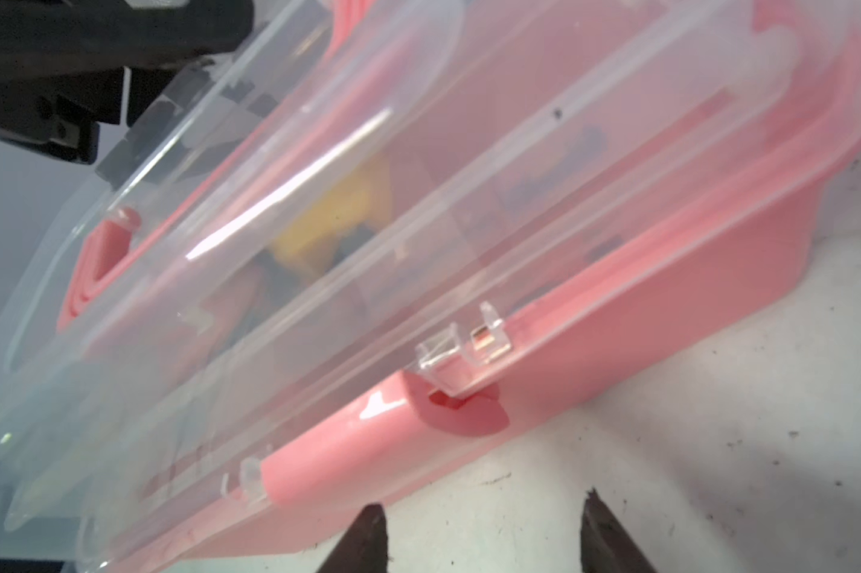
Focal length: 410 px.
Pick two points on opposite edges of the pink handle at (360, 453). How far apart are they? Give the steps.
True size ≈ 4.9 cm
Opposite edges: (275, 504), (451, 400)
Size in the image = √((451 − 275)² + (504 − 400)²) = 204 px
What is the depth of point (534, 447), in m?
0.156
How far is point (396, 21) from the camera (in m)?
0.069
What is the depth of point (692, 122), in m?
0.072
